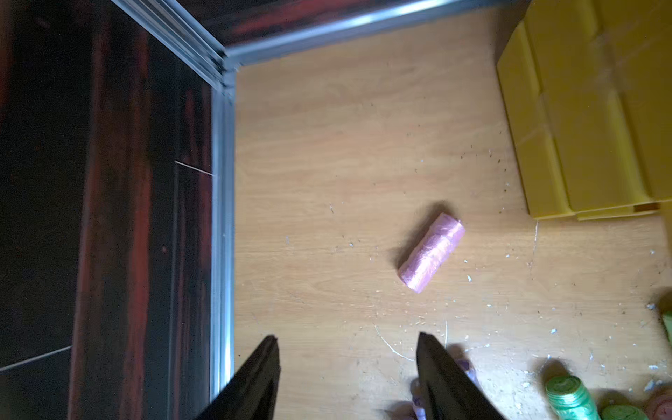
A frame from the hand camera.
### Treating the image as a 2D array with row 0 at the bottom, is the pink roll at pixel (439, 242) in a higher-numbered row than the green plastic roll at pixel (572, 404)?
Yes

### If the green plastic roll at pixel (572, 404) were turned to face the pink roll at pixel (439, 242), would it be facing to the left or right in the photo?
Left

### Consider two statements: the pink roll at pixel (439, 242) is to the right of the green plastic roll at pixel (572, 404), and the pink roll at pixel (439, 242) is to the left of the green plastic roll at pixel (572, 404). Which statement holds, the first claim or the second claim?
The second claim

